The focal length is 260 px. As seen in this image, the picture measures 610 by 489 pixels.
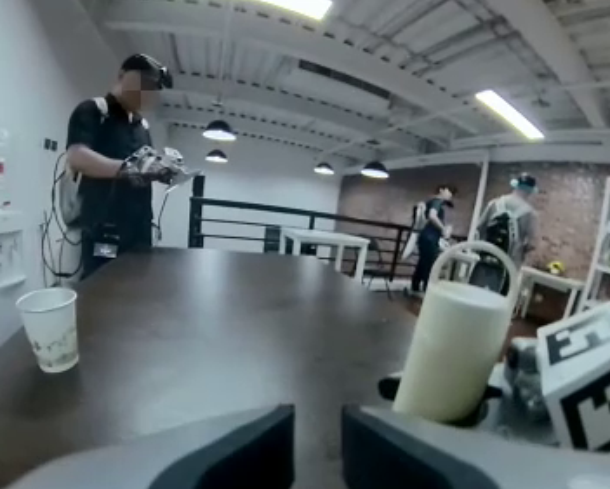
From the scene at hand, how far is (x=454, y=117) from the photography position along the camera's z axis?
316.1 cm

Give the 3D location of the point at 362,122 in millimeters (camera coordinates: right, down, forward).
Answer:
(1011, -2220, 4539)

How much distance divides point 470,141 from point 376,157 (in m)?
2.22

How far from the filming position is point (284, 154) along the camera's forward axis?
538.3cm

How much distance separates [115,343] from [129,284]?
295 millimetres

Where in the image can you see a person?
[117, 174]

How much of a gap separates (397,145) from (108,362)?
5356 millimetres

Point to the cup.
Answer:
[47,329]

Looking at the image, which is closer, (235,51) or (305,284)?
(305,284)

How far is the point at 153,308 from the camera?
458 millimetres

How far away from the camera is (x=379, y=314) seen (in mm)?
573

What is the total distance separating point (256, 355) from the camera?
0.35 meters

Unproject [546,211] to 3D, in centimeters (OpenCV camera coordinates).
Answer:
(318.6, -53.8, 272.9)

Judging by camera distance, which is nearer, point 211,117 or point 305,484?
point 305,484

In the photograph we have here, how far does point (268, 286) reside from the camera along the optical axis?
2.297 feet

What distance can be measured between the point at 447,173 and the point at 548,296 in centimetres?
267.3

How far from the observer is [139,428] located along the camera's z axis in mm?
191

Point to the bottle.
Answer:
(456,352)

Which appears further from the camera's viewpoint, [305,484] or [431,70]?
[431,70]

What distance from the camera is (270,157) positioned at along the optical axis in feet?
17.53
